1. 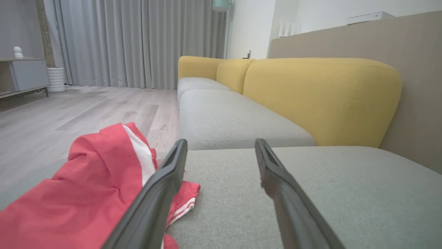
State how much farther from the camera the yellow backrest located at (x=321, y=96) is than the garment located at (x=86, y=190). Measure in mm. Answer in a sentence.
Relative to the garment located at (x=86, y=190), the yellow backrest located at (x=321, y=96) is further back by 580 millimetres.

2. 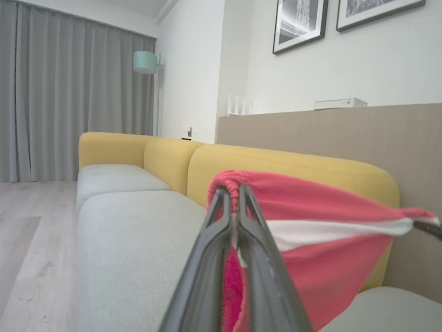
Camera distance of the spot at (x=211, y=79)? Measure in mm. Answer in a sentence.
From the lens, the spot at (x=211, y=79) is about 1892 millimetres away.

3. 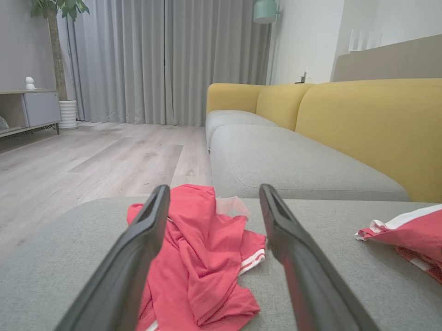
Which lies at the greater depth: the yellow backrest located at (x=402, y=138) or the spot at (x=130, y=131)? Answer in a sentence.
Of the yellow backrest located at (x=402, y=138) and the spot at (x=130, y=131), the one farther from the camera is the spot at (x=130, y=131).

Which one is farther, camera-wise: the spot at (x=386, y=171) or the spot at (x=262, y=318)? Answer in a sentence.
Between the spot at (x=386, y=171) and the spot at (x=262, y=318), the one lying at greater depth is the spot at (x=386, y=171).

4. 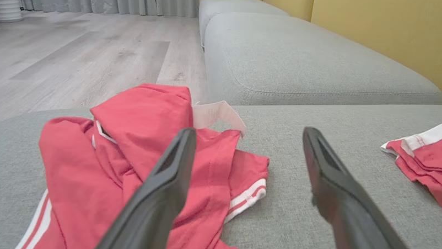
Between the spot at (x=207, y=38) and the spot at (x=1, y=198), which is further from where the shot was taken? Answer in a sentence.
When the spot at (x=1, y=198) and the spot at (x=207, y=38) are compared by camera distance, the farther is the spot at (x=207, y=38).

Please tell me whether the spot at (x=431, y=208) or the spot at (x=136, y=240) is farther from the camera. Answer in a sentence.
Looking at the spot at (x=431, y=208) and the spot at (x=136, y=240), the one further back is the spot at (x=431, y=208).

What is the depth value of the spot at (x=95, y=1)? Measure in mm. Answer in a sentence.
From where the picture was taken, the spot at (x=95, y=1) is about 3294 millimetres away.

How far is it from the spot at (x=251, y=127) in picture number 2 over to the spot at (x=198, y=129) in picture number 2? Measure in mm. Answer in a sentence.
The segment joining the spot at (x=251, y=127) in picture number 2 and the spot at (x=198, y=129) in picture number 2 has a length of 759 millimetres.

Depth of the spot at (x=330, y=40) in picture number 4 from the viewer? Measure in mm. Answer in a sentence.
Seen from the camera, the spot at (x=330, y=40) in picture number 4 lies at a depth of 875 millimetres.

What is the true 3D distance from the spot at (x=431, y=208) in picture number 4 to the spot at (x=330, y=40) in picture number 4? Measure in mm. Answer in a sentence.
The distance of the spot at (x=431, y=208) in picture number 4 from the spot at (x=330, y=40) in picture number 4 is about 780 millimetres.

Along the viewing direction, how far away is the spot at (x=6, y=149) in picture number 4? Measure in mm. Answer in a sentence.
The depth of the spot at (x=6, y=149) in picture number 4 is 308 millimetres.

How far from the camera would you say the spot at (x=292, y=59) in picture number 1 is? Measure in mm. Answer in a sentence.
From the look of it, the spot at (x=292, y=59) in picture number 1 is 1066 millimetres from the camera.

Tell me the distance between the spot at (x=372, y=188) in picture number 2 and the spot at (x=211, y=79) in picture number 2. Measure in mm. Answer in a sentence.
The direct distance between the spot at (x=372, y=188) in picture number 2 and the spot at (x=211, y=79) in picture number 2 works out to 1576 millimetres.

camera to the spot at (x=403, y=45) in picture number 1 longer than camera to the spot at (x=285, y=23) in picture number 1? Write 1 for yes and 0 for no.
0

